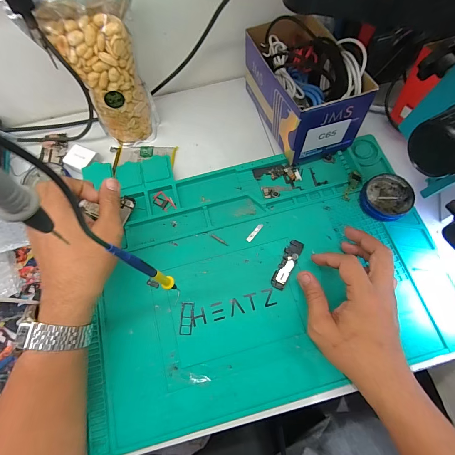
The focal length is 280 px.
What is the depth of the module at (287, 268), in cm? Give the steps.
Opposite edges: (298, 240), (275, 288)
Real size ≈ 6.7 cm
Size in pixels = √((298 − 275)² + (288 − 240)²) = 53 px
Depth = focal length × real size ÷ size in pixels = 280 × 6.7 ÷ 53 = 35.4 cm
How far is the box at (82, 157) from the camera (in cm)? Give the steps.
Opposite edges: (68, 151), (92, 161)
Real size ≈ 3.9 cm
Size in pixels = √((92 − 68)² + (161 − 151)²) = 26 px
Depth = focal length × real size ÷ size in pixels = 280 × 3.9 ÷ 26 = 42.0 cm
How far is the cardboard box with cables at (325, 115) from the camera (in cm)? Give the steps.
Opposite edges: (268, 22), (345, 148)
Real size ≈ 20.7 cm
Size in pixels = √((345 − 268)² + (148 − 22)²) = 148 px
Depth = focal length × real size ÷ size in pixels = 280 × 20.7 ÷ 148 = 39.2 cm
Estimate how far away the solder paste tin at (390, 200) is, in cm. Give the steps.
Opposite edges: (358, 197), (415, 197)
Real size ≈ 7.5 cm
Size in pixels = 415 − 358 = 57 px
Depth = focal length × real size ÷ size in pixels = 280 × 7.5 ÷ 57 = 36.8 cm
